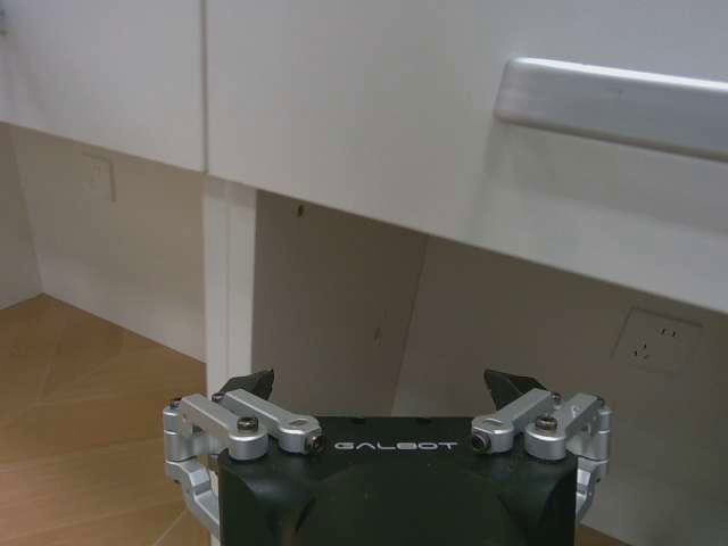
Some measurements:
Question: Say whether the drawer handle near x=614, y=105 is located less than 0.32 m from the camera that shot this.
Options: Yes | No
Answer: Yes

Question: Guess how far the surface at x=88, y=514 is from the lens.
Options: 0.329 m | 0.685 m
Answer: 0.685 m

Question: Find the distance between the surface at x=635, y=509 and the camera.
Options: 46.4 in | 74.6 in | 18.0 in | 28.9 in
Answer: 28.9 in

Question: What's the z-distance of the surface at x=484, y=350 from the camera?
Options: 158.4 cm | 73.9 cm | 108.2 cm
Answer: 73.9 cm

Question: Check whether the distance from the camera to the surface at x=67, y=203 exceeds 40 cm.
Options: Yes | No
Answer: Yes

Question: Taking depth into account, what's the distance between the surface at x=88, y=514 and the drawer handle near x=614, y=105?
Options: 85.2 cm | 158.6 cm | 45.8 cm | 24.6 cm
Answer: 85.2 cm

